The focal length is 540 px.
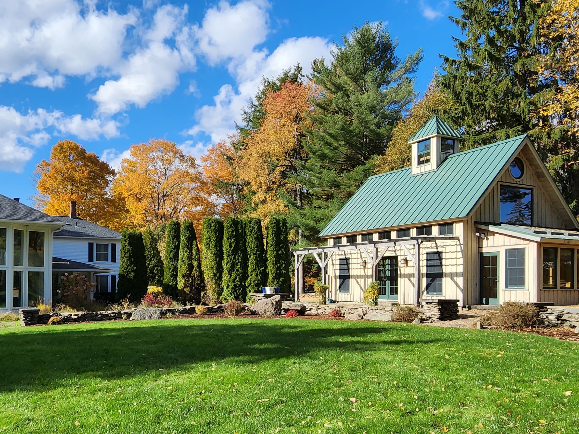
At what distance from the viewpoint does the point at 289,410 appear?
598cm

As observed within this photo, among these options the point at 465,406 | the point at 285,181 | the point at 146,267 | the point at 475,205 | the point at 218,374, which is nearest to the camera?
the point at 465,406

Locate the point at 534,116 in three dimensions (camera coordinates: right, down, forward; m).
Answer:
(11.80, -4.83, 25.93)

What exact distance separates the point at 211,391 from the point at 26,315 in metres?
11.0

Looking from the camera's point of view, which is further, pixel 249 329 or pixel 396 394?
pixel 249 329

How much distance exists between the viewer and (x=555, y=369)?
7.83 meters

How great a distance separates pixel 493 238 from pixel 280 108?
22028 mm

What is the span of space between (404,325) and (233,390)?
7487mm

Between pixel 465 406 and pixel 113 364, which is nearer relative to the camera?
pixel 465 406

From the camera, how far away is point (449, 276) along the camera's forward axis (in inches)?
714

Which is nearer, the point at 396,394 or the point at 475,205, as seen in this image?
the point at 396,394

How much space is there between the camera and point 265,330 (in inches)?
474

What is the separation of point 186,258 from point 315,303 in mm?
8226

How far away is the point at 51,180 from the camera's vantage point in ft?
123

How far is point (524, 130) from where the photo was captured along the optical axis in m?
26.8

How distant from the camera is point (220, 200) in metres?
42.4

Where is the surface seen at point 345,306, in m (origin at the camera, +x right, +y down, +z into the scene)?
(1.83, 2.91, 17.52)

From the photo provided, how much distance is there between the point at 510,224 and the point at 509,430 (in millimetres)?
14539

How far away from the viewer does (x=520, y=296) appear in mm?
16499

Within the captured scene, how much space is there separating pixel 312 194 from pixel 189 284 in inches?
533

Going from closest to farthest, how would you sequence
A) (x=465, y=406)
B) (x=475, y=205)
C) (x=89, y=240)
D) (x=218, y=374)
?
(x=465, y=406), (x=218, y=374), (x=475, y=205), (x=89, y=240)

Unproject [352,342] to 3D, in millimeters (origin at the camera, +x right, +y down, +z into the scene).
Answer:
(1201, 2375, 10190)

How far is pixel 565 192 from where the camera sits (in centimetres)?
2718
